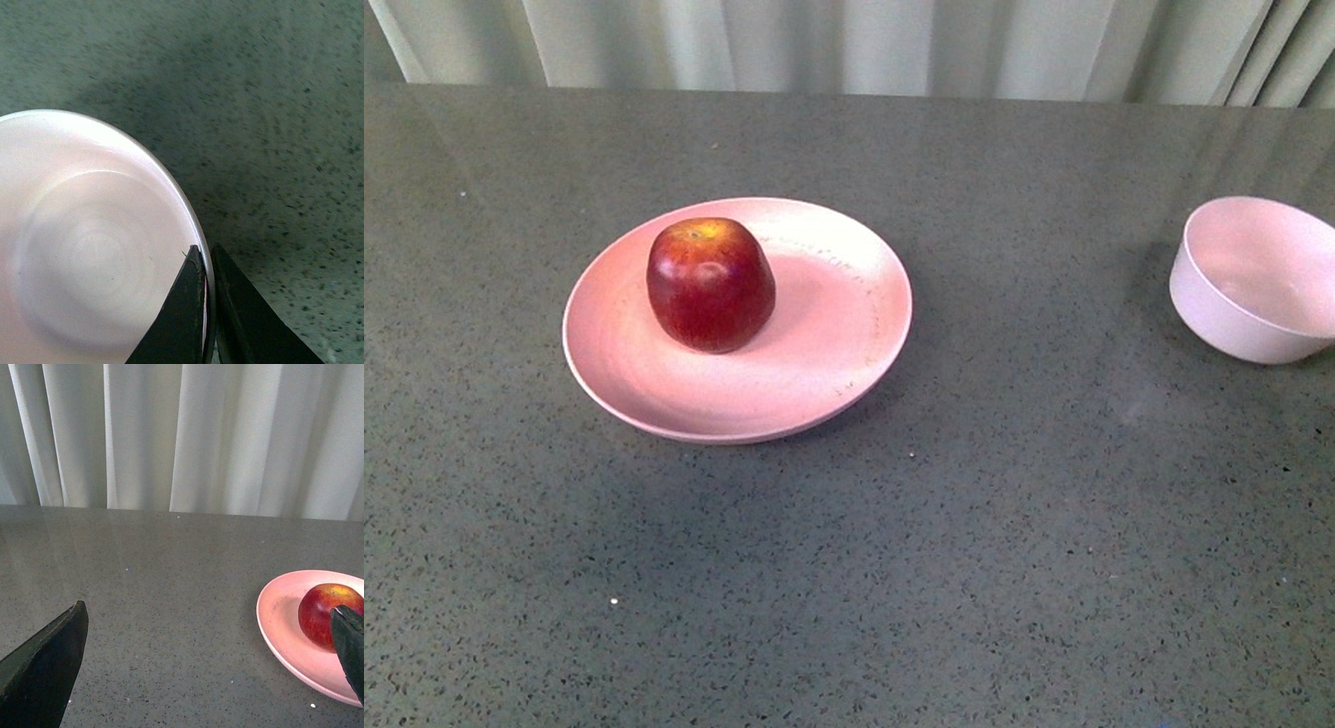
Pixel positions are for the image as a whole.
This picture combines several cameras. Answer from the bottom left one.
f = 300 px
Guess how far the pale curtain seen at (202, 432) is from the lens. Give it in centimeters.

About 63.2 centimeters from the camera.

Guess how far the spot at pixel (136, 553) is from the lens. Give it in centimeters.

About 57.8 centimeters from the camera.

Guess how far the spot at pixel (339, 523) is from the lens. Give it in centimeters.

About 69.6 centimeters from the camera.

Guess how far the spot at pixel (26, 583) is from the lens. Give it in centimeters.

About 49.4 centimeters from the camera.

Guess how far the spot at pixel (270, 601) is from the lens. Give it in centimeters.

About 44.3 centimeters from the camera.

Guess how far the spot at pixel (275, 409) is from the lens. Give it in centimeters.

About 58.7 centimeters from the camera.

